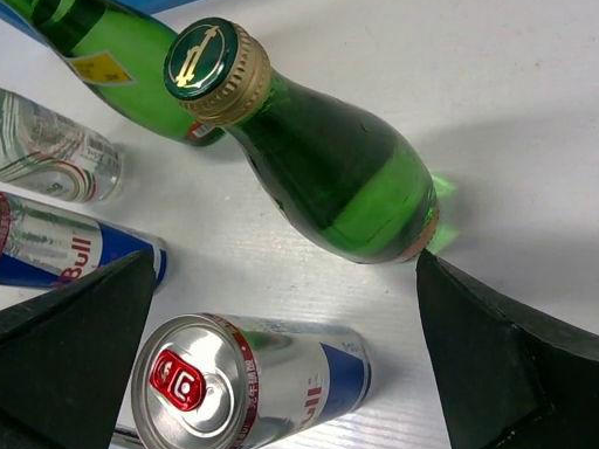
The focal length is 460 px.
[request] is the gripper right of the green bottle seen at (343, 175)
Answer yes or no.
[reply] No
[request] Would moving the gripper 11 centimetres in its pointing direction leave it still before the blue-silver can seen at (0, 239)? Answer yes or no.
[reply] No
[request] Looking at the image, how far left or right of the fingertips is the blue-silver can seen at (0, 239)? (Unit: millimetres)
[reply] Left 155 millimetres
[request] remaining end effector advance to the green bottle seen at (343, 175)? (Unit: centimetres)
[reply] 3.5 centimetres
